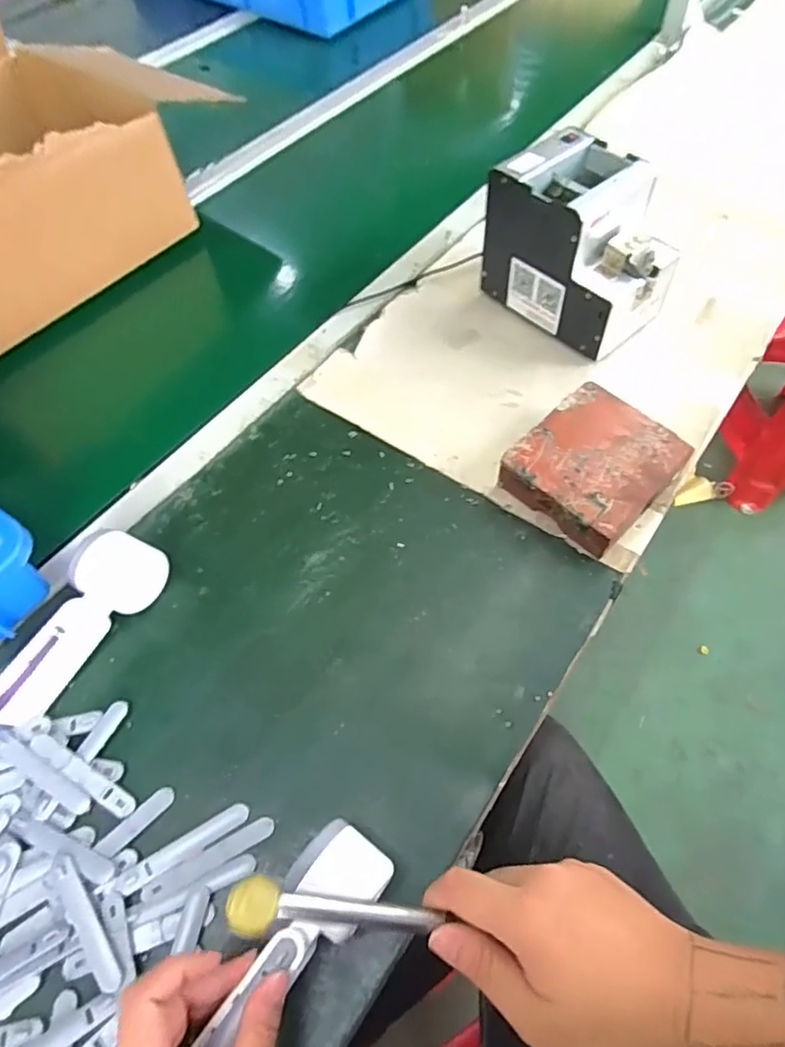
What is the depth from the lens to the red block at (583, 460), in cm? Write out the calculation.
Edge pixels: (540, 420), (652, 505)
Physical size across the view ≈ 13.8 cm
Size in pixels = √((652 - 540)² + (505 - 420)²) = 141 px
Focal length ≈ 580 px
Depth = focal length · physical size / size in pixels = 580 · 13.8 / 141 = 56.8 cm
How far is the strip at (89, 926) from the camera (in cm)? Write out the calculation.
Edge pixels: (54, 861), (120, 991)
Physical size across the view ≈ 10.1 cm
Size in pixels = √((120 - 54)² + (991 - 861)²) = 146 px
Depth = focal length · physical size / size in pixels = 580 · 10.1 / 146 = 40.1 cm
